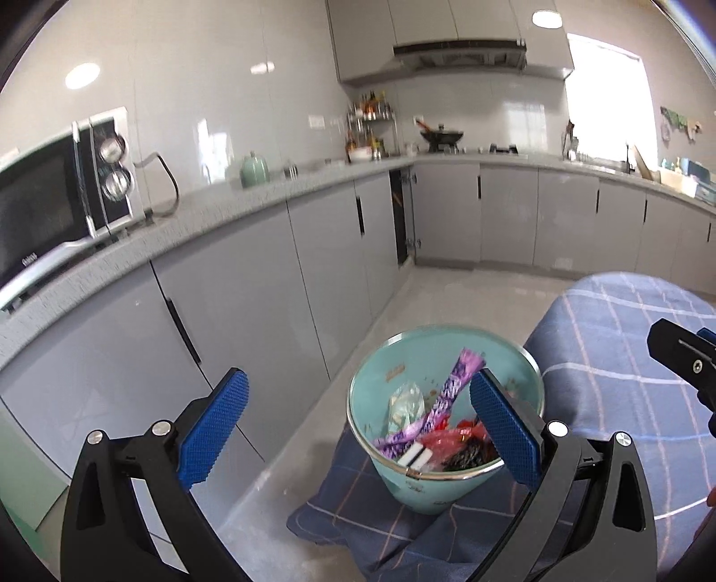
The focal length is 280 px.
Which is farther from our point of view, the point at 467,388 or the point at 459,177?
the point at 459,177

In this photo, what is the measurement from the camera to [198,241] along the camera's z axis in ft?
1.512

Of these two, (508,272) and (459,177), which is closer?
(459,177)

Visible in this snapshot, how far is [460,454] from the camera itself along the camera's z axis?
27.0 centimetres

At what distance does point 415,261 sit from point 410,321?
0.675 metres

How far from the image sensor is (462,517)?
0.219 meters

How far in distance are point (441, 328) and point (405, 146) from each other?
1756 millimetres

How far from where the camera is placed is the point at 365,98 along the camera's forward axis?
1926 mm

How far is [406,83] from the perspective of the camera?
1768mm

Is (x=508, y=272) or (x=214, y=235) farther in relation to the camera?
(x=508, y=272)

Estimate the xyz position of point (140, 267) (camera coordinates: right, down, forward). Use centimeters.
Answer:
(-36.5, -4.5, 35.6)

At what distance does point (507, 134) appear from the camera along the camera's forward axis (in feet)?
5.456

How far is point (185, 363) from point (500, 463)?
537 millimetres

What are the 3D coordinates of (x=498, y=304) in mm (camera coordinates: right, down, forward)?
(797, 56, 1436)

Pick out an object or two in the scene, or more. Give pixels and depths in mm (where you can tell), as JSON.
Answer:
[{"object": "blue plaid cloth", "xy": [618, 358]}, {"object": "teal trash bin", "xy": [448, 488], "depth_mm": 212}, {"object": "purple wrapper", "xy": [443, 399], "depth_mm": 333}]

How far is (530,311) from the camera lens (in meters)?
1.338

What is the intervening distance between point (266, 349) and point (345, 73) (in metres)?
2.081

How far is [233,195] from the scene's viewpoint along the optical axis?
526 mm
